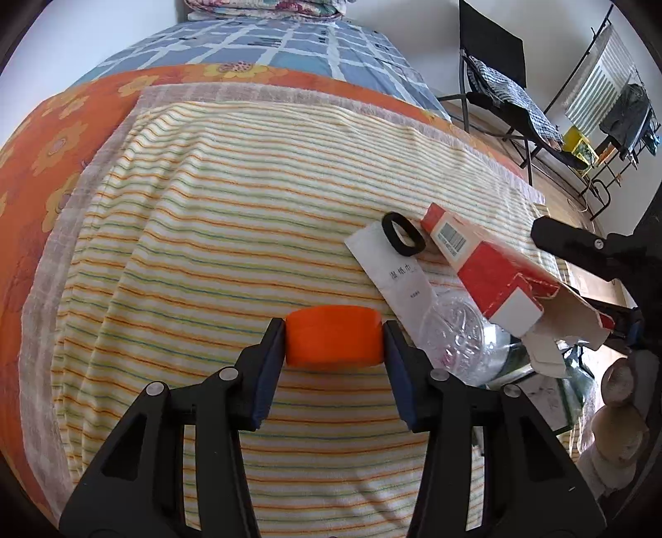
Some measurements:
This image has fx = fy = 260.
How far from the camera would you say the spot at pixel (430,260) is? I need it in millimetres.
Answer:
Its depth is about 182 mm.
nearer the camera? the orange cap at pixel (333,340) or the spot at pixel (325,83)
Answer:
The orange cap at pixel (333,340) sits closer.
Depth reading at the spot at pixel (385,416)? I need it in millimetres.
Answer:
The depth is 122 mm.
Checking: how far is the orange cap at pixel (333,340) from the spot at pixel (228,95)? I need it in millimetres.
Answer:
Somewhere around 264 mm.
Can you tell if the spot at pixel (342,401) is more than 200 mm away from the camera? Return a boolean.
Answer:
False
